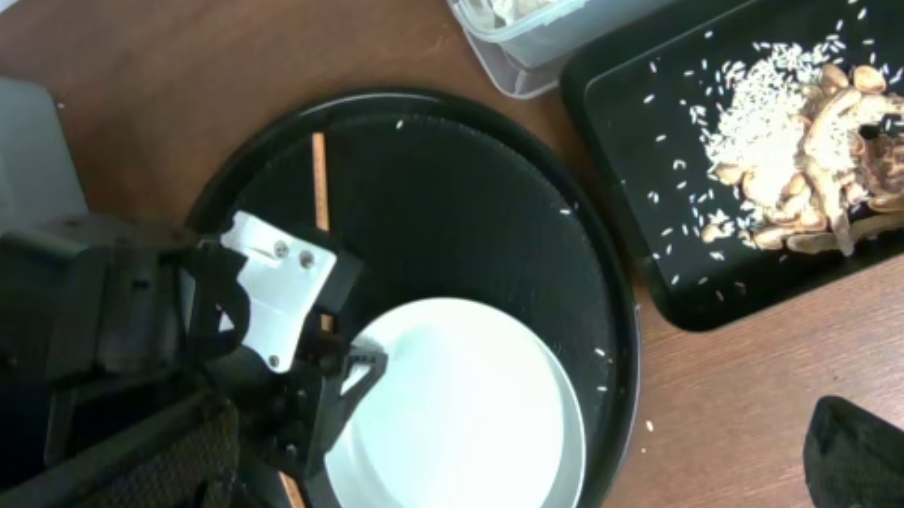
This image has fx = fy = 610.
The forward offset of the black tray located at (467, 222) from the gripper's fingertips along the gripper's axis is 30.8 centimeters.
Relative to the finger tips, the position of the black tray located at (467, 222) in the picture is higher.
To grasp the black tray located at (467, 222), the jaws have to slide left.
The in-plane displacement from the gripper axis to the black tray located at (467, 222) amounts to 3.7 centimeters to the left and 11.7 centimeters down.
